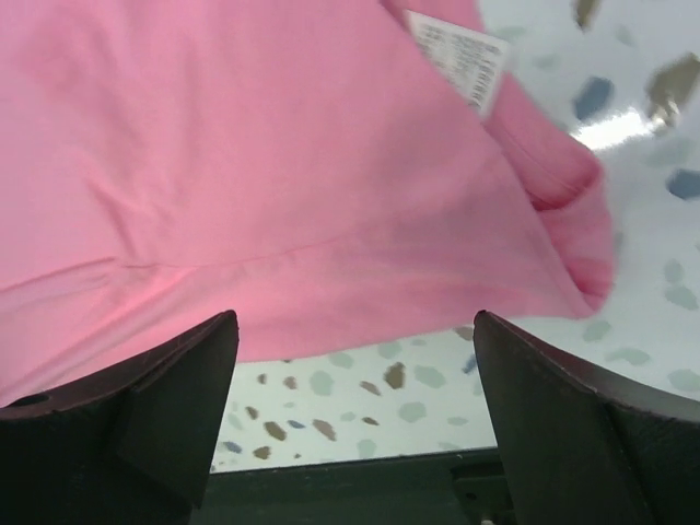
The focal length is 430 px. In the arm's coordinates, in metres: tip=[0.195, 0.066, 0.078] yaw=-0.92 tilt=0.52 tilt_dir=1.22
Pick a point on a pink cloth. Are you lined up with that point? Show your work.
Pink cloth: at (266, 159)
Spot straight below the gripper: (399, 245)
Error right in the image: about -0.067 m
Error up in the image: about 0.039 m
Image right, in the arm's axes = (cos(yaw), sin(yaw)) = (cos(-0.92), sin(-0.92)) = (0.606, -0.796)
Image up, in the arm's axes = (-sin(yaw), cos(yaw)) = (0.796, 0.606)
Move = error right * image right + error up * image up = -0.067 * (0.606, -0.796) + 0.039 * (0.796, 0.606) = (-0.010, 0.077) m
Target = tip + move = (0.195, 0.066) + (-0.010, 0.077) = (0.185, 0.143) m
Distance to move = sqrt((-0.010)^2 + 0.077^2) = 0.078 m
Lined up (within 0.02 m)? 0.078 >= 0.02, so no
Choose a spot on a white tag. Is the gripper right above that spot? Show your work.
White tag: at (470, 57)
Spot straight below the gripper: (399, 245)
Error right in the image: about 0.026 m
Error up in the image: about 0.083 m
Image right, in the arm's axes = (cos(yaw), sin(yaw)) = (cos(-0.92), sin(-0.92)) = (0.606, -0.796)
Image up, in the arm's axes = (-sin(yaw), cos(yaw)) = (0.796, 0.606)
Move = error right * image right + error up * image up = 0.026 * (0.606, -0.796) + 0.083 * (0.796, 0.606) = (0.082, 0.030) m
Target = tip + move = (0.195, 0.066) + (0.082, 0.030) = (0.277, 0.096) m
Distance to move = sqrt(0.082^2 + 0.030^2) = 0.087 m
Lined up (within 0.02 m)? 0.087 >= 0.02, so no
